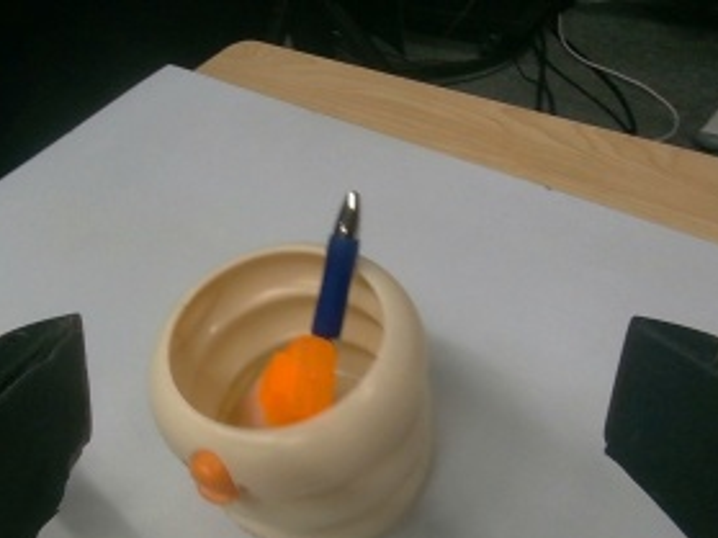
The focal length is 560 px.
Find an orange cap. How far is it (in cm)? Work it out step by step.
Pixel: (299, 371)
Opposite edges: (298, 341), (298, 420)
Size in pixels = 420 − 341 = 79 px
Physical size ≈ 2.5 cm
Distance = focal length × physical size / size in pixels = 560 × 2.5 / 79 = 17.7 cm
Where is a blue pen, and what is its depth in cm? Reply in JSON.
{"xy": [340, 253], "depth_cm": 19.7}
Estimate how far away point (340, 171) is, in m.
0.401
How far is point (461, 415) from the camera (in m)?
0.268
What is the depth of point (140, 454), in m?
0.292
